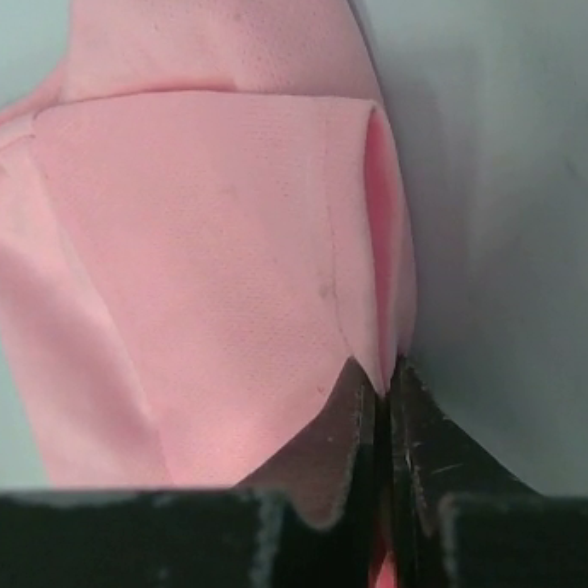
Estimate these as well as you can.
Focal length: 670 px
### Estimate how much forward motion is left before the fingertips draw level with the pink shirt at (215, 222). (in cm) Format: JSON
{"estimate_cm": 3.8}

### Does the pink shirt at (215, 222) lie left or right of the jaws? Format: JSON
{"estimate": "left"}

